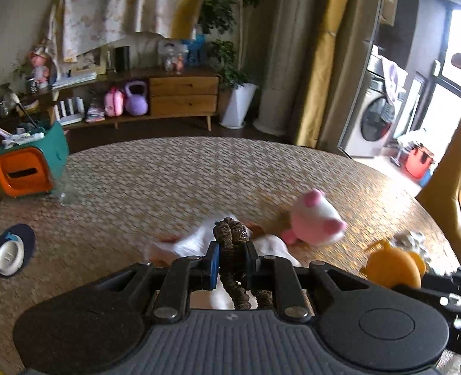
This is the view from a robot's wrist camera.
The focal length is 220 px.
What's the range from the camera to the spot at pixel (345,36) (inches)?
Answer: roughly 46.0 in
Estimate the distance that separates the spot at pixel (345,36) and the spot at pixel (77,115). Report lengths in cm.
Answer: roughly 211.9 cm
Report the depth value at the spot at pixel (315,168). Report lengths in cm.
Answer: roughly 62.9 cm
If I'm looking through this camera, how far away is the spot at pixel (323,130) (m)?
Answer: roughly 1.660 m
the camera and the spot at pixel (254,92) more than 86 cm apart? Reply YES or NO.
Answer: YES
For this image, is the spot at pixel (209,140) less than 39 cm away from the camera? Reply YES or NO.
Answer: NO
